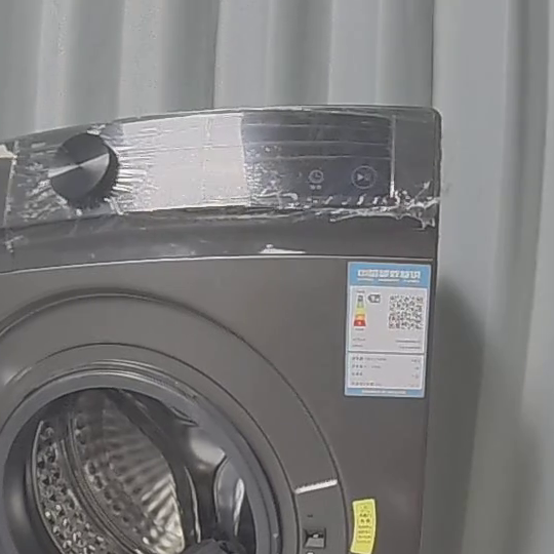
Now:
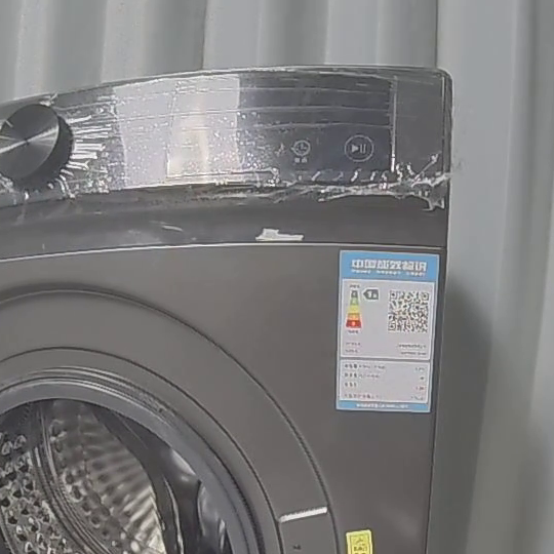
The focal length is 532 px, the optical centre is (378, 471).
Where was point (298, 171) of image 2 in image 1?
[313, 196]
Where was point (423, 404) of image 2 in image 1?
[418, 392]
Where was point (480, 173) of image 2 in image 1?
[471, 185]
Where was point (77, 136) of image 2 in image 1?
[123, 163]
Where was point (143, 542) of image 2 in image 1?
[161, 528]
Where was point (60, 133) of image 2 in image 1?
[108, 160]
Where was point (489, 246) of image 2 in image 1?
[482, 249]
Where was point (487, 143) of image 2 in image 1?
[479, 157]
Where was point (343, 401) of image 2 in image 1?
[350, 388]
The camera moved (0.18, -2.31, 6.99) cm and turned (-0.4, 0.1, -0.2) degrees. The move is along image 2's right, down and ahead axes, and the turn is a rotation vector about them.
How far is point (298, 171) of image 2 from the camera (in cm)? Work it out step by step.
In image 1: (313, 196)
Lens distortion: too large to triangulate
Depth by eye ≈ 31.5 cm
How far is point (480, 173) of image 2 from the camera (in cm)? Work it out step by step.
In image 1: (471, 185)
Lens distortion: too large to triangulate
Depth by eye ≈ 81.1 cm
